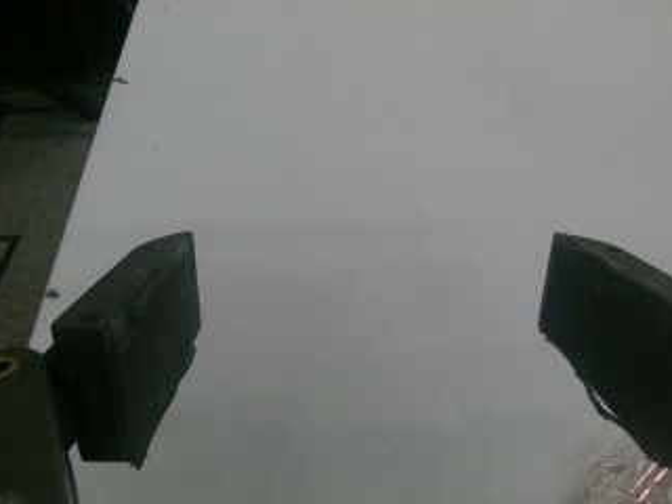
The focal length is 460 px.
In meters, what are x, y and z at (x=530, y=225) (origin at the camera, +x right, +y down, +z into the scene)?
(0.077, -0.010, 0.184)

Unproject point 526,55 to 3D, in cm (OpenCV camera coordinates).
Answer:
(11.1, -11.5, 26.8)

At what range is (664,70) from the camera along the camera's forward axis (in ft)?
0.892

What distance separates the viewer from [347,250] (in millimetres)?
168

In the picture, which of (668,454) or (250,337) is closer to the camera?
(668,454)

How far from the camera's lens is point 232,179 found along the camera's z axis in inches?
7.28

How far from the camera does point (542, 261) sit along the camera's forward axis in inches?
6.82

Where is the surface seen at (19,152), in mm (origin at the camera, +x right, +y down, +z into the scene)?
(-803, -253, 1126)

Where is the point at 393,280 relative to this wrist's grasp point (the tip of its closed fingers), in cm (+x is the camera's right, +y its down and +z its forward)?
(1.4, 0.8, 5.0)

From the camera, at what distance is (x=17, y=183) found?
1.060 meters

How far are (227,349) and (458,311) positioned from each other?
0.254ft

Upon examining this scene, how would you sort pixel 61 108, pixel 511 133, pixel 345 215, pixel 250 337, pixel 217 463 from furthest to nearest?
1. pixel 61 108
2. pixel 511 133
3. pixel 345 215
4. pixel 250 337
5. pixel 217 463

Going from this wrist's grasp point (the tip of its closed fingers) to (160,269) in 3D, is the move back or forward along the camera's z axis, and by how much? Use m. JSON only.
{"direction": "back", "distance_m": 0.033}

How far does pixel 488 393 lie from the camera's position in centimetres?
13.9

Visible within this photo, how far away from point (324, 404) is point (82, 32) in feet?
4.433

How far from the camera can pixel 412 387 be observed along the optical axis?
138 mm

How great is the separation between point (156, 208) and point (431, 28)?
0.671ft

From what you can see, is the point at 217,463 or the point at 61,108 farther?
the point at 61,108

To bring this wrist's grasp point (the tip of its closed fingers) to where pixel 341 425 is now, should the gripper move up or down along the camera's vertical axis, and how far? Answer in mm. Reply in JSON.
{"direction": "down", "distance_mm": 47}

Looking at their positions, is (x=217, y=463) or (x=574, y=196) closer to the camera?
(x=217, y=463)

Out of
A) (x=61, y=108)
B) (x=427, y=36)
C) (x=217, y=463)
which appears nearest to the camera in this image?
(x=217, y=463)

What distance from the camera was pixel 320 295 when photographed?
15.5 centimetres

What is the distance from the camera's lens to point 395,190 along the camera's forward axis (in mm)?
190

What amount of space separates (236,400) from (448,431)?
0.062m

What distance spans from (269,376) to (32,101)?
1.401 m

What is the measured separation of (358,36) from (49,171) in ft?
3.609

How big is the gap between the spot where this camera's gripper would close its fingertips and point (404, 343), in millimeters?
47
